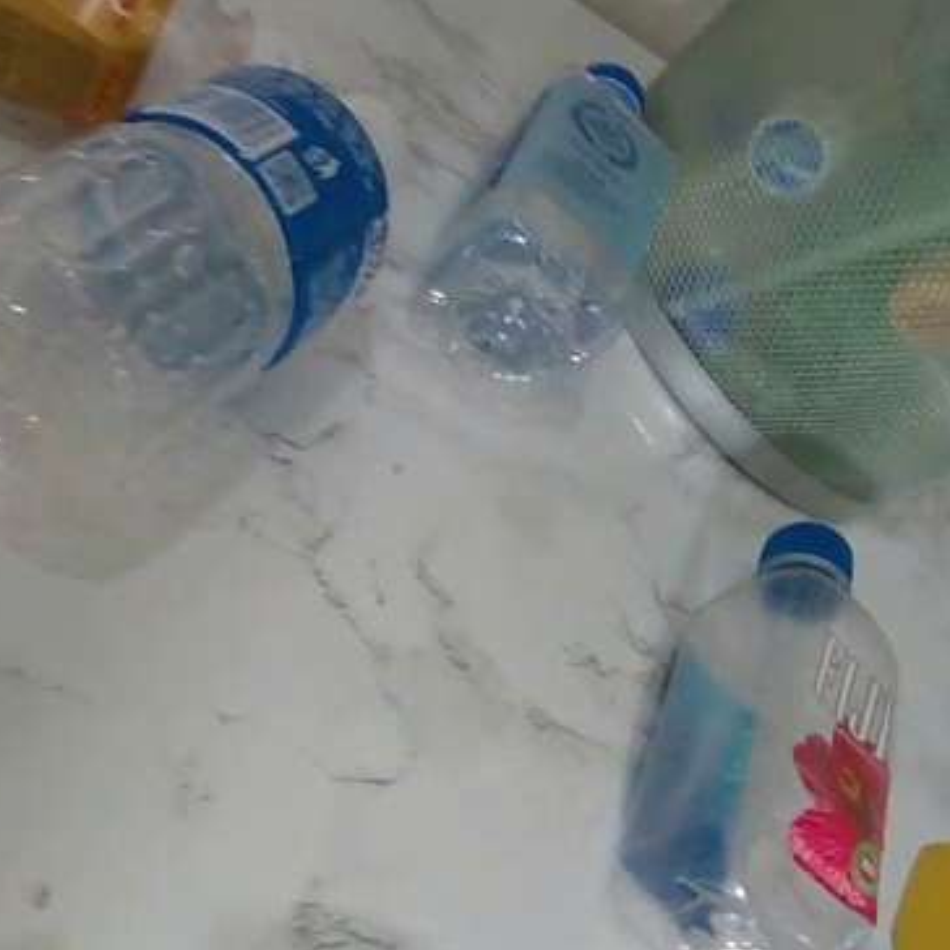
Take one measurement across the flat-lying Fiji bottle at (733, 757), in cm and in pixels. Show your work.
Actual span ≈ 6.4 cm
Edges: (648, 748), (889, 776)
Apparent span = sqrt((889 - 648)^2 + (776 - 748)^2) = 243 px
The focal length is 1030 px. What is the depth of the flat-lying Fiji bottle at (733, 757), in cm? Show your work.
Distance from the camera = focal length * actual span / apparent span = 1030 * 6.4 / 243 = 27.1 cm
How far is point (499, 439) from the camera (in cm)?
32.6
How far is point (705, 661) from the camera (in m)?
0.30
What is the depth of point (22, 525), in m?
0.22
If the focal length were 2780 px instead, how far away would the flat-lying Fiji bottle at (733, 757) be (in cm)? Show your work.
Distance from the camera = focal length * actual span / apparent span = 2780 * 6.4 / 243 = 73.2 cm
